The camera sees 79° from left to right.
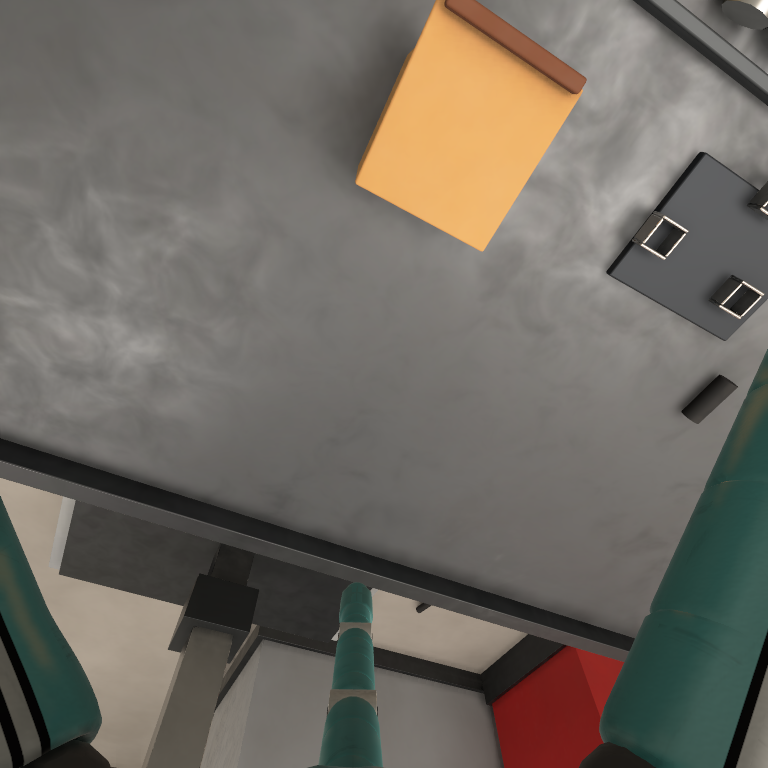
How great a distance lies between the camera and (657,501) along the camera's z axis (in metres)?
0.63

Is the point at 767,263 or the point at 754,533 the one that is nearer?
the point at 754,533

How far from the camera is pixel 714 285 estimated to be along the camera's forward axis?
45.5 centimetres

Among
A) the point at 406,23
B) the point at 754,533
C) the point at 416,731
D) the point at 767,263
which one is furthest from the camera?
the point at 416,731

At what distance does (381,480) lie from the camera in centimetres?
59.8

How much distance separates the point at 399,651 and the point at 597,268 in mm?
2252

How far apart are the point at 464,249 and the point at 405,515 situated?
36.4 cm

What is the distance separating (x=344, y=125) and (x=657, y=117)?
0.849 ft

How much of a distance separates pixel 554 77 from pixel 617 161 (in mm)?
145

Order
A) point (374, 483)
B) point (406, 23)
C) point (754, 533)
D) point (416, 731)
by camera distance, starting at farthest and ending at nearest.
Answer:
1. point (416, 731)
2. point (374, 483)
3. point (406, 23)
4. point (754, 533)

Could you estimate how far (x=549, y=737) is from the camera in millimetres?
1873

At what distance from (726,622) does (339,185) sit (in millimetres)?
420

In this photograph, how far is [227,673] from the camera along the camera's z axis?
2.26m

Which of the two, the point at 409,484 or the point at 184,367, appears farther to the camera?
the point at 409,484

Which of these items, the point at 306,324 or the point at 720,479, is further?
the point at 306,324

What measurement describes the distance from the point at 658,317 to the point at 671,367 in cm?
6.9

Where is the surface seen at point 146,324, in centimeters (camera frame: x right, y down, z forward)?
(-24.2, -6.1, 47.7)

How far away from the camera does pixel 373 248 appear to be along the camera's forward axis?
17.31 inches

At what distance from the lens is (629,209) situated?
425 millimetres

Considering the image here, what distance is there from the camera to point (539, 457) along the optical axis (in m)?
0.58

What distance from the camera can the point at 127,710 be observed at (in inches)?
97.81

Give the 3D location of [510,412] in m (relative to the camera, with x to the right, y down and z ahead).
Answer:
(0.148, 0.033, 0.545)

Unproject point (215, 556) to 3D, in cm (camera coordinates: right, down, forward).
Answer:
(-53.6, 54.8, 148.5)
